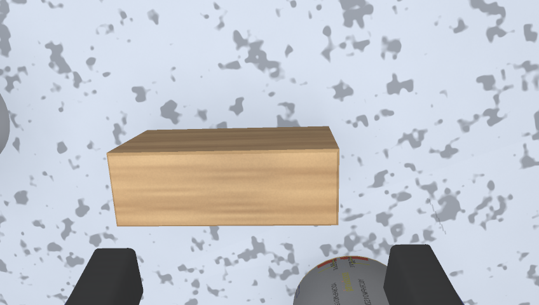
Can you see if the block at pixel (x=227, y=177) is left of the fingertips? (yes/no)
yes
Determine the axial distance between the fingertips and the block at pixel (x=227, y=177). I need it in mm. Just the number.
66
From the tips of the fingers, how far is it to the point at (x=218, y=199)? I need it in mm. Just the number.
71
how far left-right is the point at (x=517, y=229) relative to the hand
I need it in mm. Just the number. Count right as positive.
138
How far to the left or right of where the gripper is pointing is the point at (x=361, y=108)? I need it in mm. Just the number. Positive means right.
51
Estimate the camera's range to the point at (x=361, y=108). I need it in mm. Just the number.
201
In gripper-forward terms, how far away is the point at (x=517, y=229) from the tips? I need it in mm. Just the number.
94
